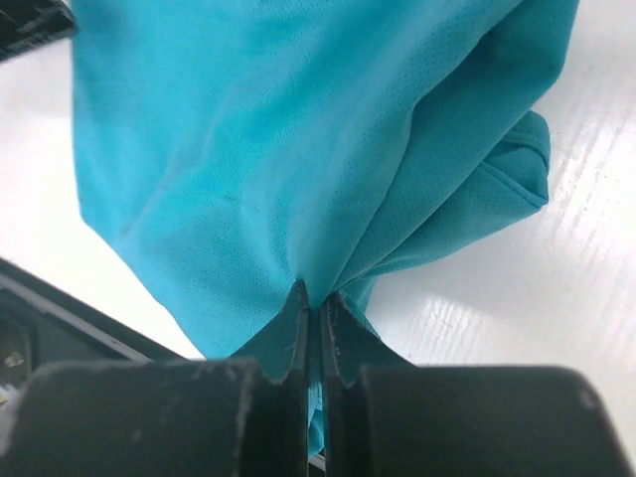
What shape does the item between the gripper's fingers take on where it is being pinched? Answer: Gathered into a narrow point
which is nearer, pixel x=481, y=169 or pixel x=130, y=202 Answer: pixel x=481, y=169
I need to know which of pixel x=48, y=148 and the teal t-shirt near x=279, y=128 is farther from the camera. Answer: pixel x=48, y=148
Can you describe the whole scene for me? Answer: A dark gripper is pinching a piece of teal fabric, which fans out in soft folds over a pale surface. Part of a black object shows at the top left corner, and a dark, blurry area is visible at the lower left.
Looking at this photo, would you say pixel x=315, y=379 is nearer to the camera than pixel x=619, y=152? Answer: yes
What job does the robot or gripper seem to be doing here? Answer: Handling cloth, perhaps folding or lifting it
